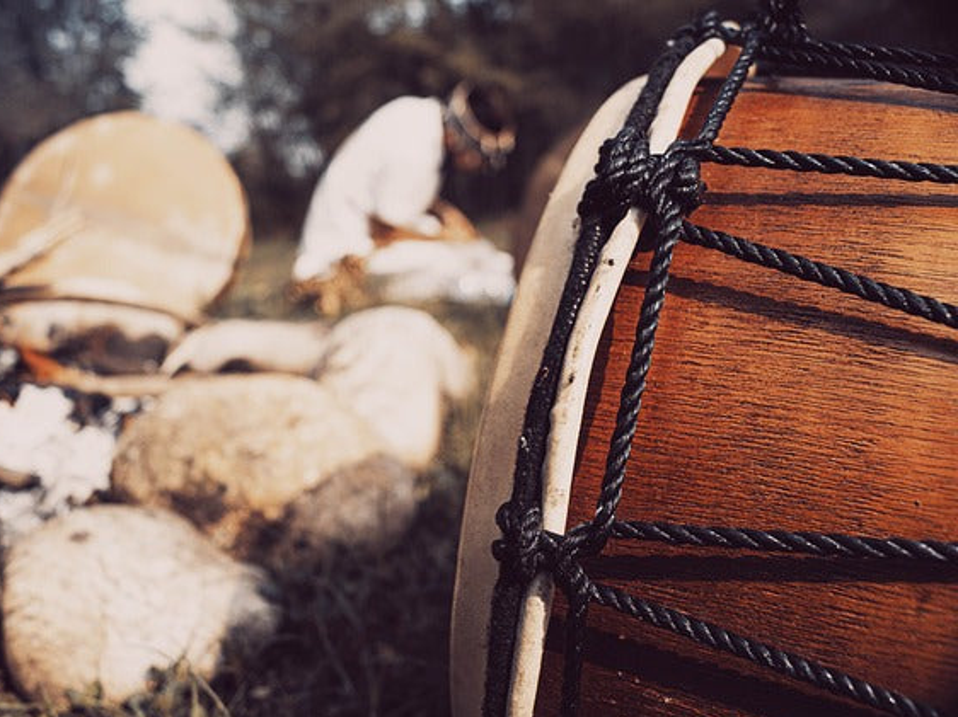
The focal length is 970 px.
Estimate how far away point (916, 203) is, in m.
0.824
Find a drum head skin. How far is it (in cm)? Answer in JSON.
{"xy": [128, 213], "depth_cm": 187.8}
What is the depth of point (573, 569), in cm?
82.9
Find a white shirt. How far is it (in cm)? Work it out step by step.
Position in the image: (375, 184)
Endpoints: (297, 280), (440, 103)
Apparent span = √((440 - 297)² + (280 - 103)²) = 228 px
Physical span ≈ 59.4 cm
Depth = focal length · physical span / apparent span = 970 · 59.4 / 228 = 252.7 cm
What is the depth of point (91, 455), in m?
1.295
